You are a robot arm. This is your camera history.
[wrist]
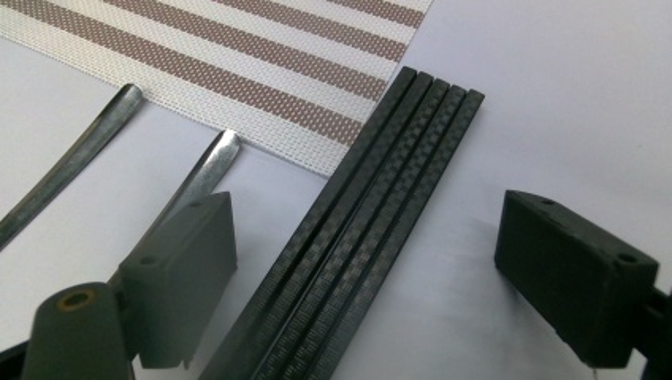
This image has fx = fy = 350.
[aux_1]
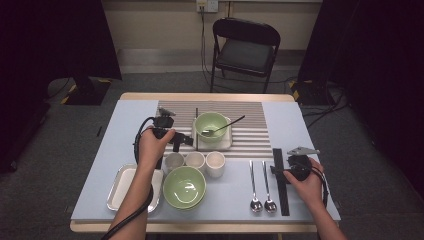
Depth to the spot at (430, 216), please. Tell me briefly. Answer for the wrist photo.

Looks like 10.8 centimeters.

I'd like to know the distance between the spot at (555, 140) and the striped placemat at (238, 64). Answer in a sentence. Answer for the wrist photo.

That's roughly 12.3 centimeters.

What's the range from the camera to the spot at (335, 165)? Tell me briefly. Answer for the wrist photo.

Around 11.6 centimeters.

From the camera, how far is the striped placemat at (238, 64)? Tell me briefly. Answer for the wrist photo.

Somewhere near 14.0 centimeters.

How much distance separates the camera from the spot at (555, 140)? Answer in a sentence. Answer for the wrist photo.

Its depth is about 12.1 centimeters.

